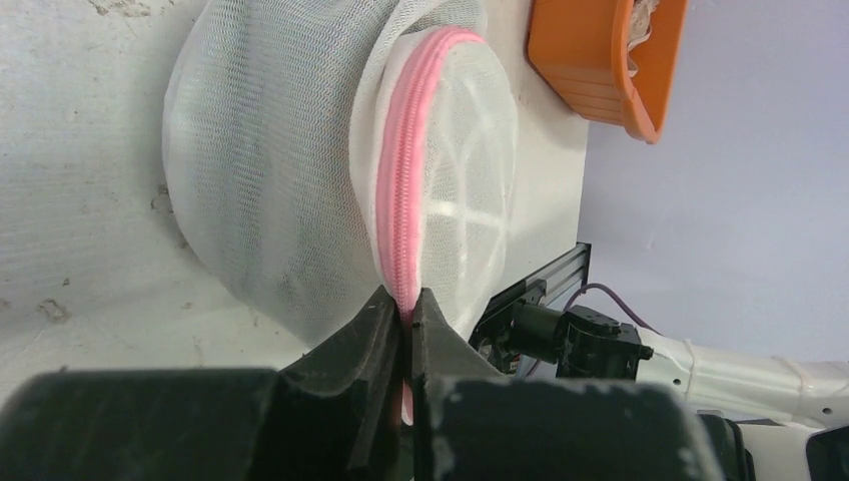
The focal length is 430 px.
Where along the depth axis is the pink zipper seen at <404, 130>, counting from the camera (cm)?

11.8

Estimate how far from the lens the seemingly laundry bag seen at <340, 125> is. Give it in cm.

13.5

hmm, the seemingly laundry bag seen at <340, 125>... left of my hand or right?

left

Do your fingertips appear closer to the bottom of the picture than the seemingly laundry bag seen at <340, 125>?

yes

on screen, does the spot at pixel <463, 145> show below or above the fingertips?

above

